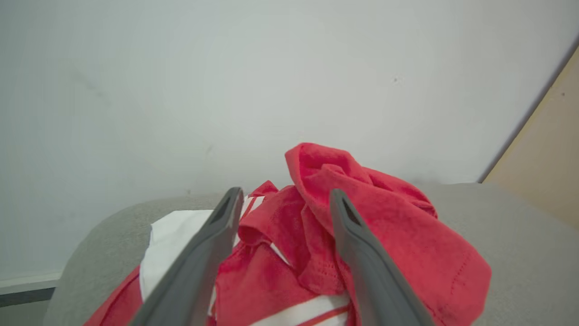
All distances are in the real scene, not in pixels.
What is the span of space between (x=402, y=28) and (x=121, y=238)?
20.71 inches

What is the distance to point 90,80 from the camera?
0.889 ft

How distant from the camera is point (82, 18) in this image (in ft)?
0.774

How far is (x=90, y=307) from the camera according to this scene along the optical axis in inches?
6.48

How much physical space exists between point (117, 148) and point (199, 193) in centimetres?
15.0

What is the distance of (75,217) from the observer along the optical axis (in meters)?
0.360

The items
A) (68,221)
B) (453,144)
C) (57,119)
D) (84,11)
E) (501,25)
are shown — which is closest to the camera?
(84,11)

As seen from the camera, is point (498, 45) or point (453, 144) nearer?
point (498, 45)

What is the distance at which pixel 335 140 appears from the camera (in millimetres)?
477

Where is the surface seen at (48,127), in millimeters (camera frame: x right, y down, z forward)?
(-324, -72, 279)

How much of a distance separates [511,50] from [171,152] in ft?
2.671

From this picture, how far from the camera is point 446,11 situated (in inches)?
15.36

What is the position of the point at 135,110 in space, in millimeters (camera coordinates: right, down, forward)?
(-219, -101, 310)

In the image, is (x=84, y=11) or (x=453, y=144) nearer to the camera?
(x=84, y=11)

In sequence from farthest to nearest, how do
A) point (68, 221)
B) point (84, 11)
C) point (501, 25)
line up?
point (501, 25) → point (68, 221) → point (84, 11)

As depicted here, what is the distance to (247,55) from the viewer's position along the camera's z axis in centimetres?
32.4

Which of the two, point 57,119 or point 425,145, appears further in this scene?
point 425,145

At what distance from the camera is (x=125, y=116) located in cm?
30.9

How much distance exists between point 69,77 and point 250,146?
26.1 centimetres

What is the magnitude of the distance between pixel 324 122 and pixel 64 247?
0.539 meters

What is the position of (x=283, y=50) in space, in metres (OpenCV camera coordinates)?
(-0.008, -0.202, 0.338)

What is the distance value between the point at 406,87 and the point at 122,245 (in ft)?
1.804

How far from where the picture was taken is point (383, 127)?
0.504 meters
